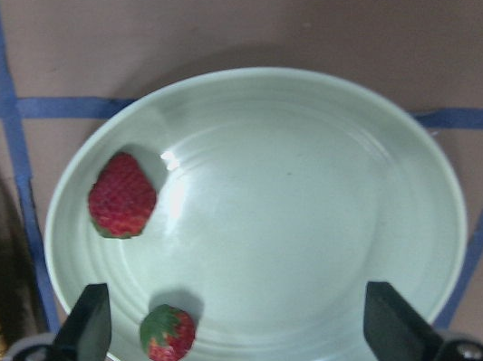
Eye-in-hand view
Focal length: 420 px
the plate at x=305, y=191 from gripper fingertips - 7 cm
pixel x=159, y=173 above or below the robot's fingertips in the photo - above
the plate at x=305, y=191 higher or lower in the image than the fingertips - higher
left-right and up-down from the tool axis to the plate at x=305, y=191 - right: 4 cm; up: 3 cm
